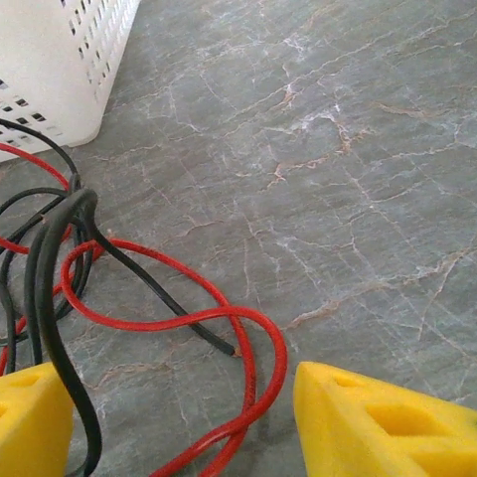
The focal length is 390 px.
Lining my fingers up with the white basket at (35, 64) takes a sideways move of 0.070 m left.
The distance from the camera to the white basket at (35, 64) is 0.180 m.
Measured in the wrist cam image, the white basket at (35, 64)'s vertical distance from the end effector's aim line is 0.066 m up.
